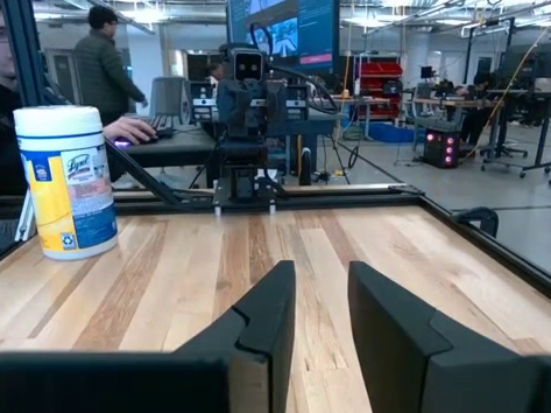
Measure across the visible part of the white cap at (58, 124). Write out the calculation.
Actual span ≈ 4.1 cm
Edges: (57, 107), (59, 137)
Apparent span = sqrt((59 - 57)^2 + (137 - 107)^2) = 30 px
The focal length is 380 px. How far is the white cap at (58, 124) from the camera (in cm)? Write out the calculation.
Distance = focal length * actual span / apparent span = 380 * 4.1 / 30 = 51.9 cm
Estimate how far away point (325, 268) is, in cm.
52.9
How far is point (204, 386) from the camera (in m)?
0.04
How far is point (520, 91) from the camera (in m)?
4.53
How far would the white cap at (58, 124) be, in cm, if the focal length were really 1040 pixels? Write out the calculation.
Distance = focal length * actual span / apparent span = 1040 * 4.1 / 30 = 142.1 cm
